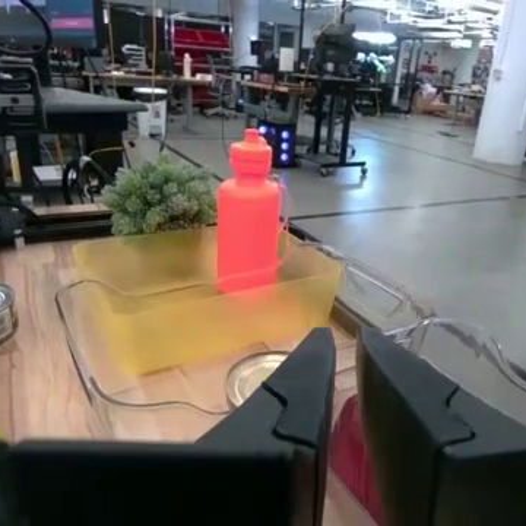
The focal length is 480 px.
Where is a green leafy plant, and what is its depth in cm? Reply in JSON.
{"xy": [161, 196], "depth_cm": 57.5}
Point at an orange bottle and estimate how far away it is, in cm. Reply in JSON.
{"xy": [249, 192], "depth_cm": 52.7}
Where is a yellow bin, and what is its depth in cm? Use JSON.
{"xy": [168, 323], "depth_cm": 42.4}
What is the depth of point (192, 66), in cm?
550.9
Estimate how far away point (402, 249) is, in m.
3.25
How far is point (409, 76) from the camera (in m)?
6.30
